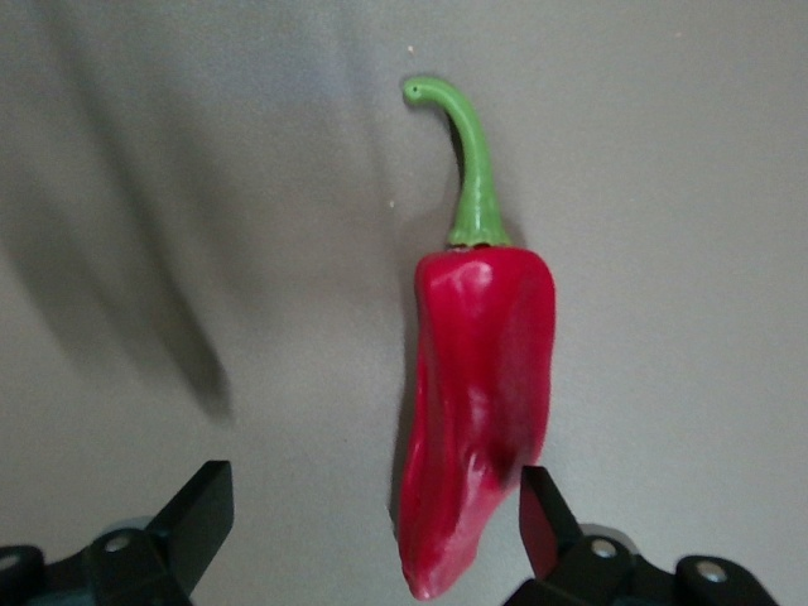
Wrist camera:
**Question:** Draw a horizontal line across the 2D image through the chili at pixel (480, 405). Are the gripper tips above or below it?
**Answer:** below

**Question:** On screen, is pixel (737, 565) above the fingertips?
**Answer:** no

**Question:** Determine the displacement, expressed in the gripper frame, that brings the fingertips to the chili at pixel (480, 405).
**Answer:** right: 3.1 cm, up: 3.6 cm, back: 2.1 cm

